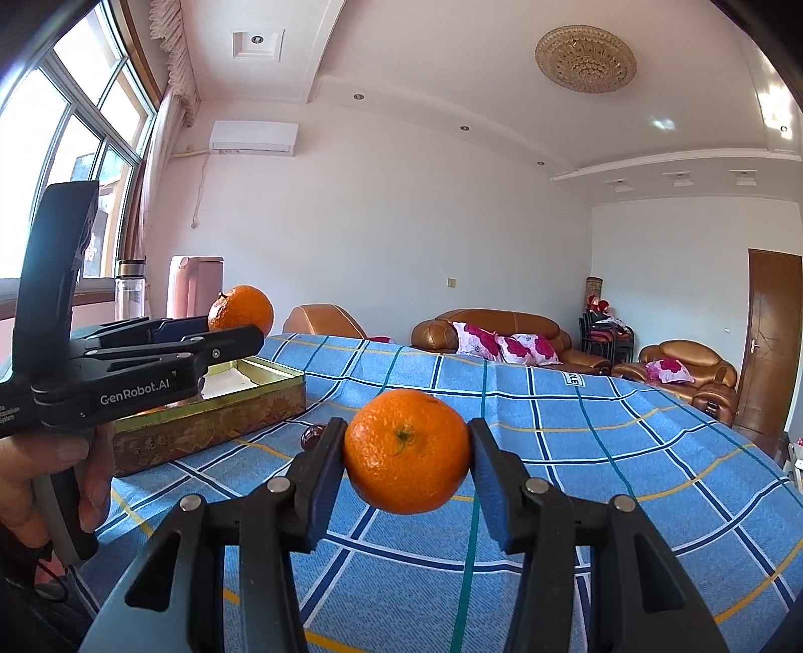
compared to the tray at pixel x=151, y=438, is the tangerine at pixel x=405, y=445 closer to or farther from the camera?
Closer
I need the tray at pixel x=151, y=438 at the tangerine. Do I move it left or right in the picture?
Right
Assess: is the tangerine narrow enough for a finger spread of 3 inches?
Yes
